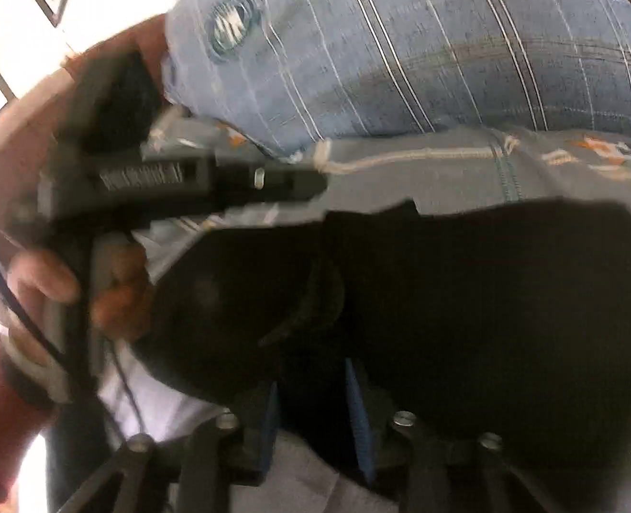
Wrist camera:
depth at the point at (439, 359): 0.107 m
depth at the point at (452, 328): 0.111 m
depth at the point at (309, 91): 0.381 m
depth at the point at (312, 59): 0.350 m
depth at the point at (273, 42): 0.364 m
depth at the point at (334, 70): 0.345 m
